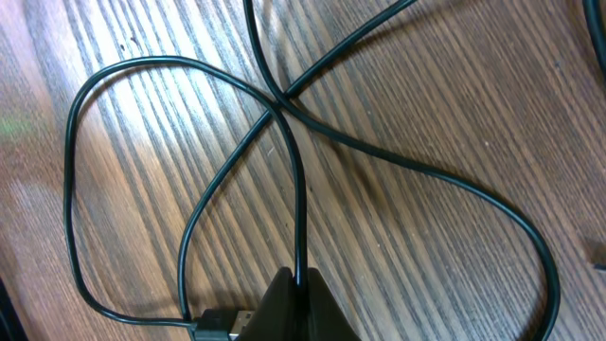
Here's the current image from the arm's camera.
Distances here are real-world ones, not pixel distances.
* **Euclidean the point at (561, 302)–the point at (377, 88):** 4 inches.
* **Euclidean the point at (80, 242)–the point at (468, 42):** 8 inches.
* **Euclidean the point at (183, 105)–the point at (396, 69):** 4 inches.
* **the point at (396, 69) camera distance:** 4 inches.
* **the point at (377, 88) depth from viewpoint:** 5 inches.
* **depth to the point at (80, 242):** 6 inches.
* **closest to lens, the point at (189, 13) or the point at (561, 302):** The point at (561, 302).
